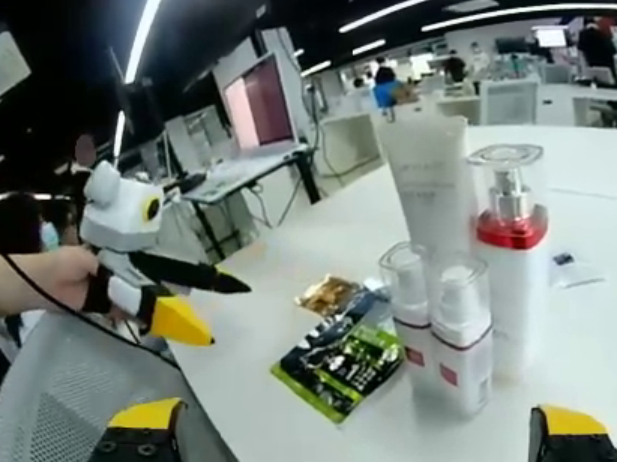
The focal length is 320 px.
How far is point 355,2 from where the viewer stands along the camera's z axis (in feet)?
12.74

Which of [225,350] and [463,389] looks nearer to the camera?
[463,389]

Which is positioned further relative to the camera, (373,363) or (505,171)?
(373,363)

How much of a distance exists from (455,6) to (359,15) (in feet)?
5.12

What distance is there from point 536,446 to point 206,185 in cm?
82.6

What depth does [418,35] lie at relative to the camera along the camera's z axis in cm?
426.3

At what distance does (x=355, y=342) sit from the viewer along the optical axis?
0.920 ft

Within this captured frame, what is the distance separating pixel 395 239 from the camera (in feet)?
1.48

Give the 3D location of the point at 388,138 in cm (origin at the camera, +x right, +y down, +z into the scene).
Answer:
(4.8, -5.8, 18.5)

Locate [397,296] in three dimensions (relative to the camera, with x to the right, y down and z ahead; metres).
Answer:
(0.050, 0.037, 0.172)

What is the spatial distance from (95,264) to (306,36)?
5315 mm

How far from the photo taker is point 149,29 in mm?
2458

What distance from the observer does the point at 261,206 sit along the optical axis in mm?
1078

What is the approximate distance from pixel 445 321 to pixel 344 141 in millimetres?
3682

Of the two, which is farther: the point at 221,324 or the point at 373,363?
the point at 221,324

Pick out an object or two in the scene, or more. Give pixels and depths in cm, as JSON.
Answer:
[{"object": "red-collared pump bottle", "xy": [509, 255], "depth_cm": 14.3}, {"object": "gold sachet", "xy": [326, 294], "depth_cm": 38.0}, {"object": "dark-and-green sachet", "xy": [337, 368], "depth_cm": 26.1}]

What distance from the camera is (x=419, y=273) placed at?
0.523ft

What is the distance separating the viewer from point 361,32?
441.0 cm
